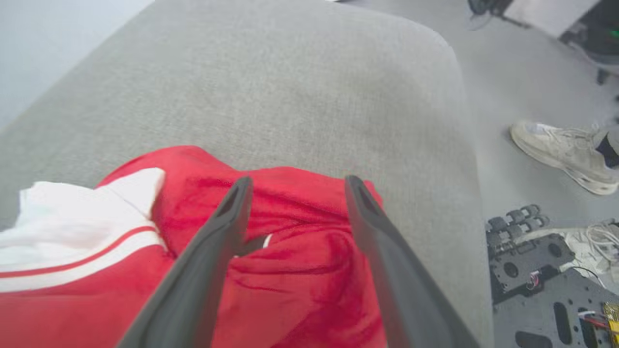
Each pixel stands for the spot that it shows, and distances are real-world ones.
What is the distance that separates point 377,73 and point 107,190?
0.295 m

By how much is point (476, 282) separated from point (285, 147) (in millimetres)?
189

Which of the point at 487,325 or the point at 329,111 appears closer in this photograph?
the point at 487,325

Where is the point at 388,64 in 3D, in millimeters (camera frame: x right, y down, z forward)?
(107, -133, 306)

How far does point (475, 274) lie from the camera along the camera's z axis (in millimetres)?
180

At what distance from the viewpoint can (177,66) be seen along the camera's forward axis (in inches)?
10.47

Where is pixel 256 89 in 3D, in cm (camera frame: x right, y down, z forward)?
(-5.4, -8.1, 25.2)

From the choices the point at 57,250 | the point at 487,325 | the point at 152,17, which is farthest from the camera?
the point at 152,17

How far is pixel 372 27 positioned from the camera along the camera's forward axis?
0.353 m

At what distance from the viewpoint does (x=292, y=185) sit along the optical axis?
0.184m

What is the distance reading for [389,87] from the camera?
0.282 metres

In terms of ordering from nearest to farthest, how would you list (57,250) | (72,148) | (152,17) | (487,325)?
(57,250), (487,325), (72,148), (152,17)

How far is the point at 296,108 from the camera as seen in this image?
0.244 meters

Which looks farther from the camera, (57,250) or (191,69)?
(191,69)

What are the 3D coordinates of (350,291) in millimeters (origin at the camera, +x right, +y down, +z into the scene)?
(30, 85, 159)

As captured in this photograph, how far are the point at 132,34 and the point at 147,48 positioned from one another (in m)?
0.053

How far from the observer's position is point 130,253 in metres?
0.145

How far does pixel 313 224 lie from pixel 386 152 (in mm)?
105

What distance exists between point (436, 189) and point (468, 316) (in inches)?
4.05

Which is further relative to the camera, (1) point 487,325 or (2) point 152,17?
(2) point 152,17

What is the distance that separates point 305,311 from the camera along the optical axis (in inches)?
5.87

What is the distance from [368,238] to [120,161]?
0.212 m

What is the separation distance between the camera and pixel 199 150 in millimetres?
200
